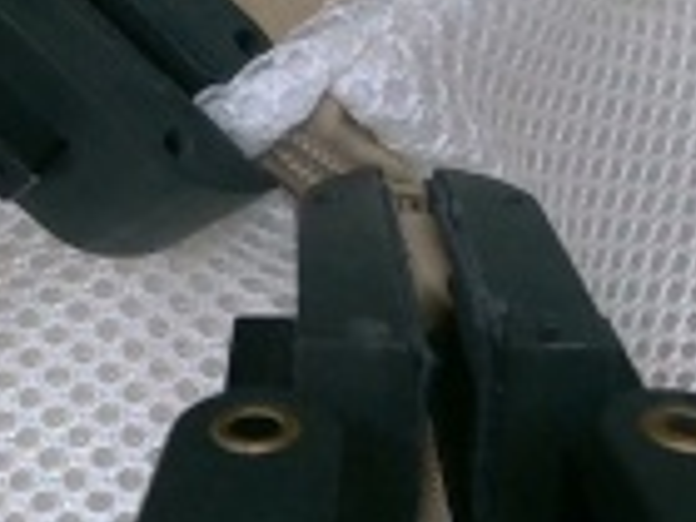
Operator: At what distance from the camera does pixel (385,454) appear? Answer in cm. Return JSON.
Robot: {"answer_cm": 7.3}
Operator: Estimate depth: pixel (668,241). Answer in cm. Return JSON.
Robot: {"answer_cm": 16.6}
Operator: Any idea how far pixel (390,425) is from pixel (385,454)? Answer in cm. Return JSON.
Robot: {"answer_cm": 0.2}
